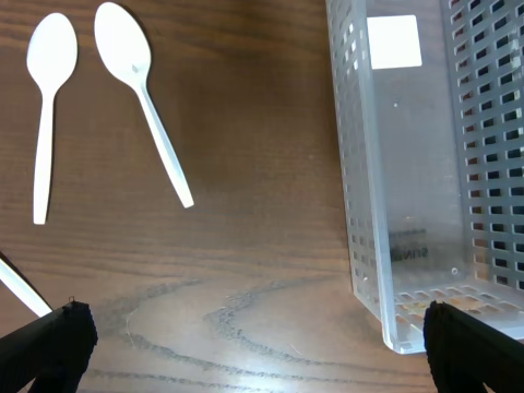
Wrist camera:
Query: A box must be placed so both the white utensil handle at column 8, row 276 and the white spoon at column 119, row 37 are to its right in the image. Which one should it sit just beside, the white spoon at column 119, row 37 or the white utensil handle at column 8, row 276?
Result: The white utensil handle.
Query: To bring the white utensil handle at column 8, row 276 within the gripper's grasp, should the gripper travel toward the camera image's left side?
Result: Yes.
Query: Looking at this photo's reflection in a mirror, which side of the picture is the white spoon at column 119, row 37 on, right or left?
Result: Right.
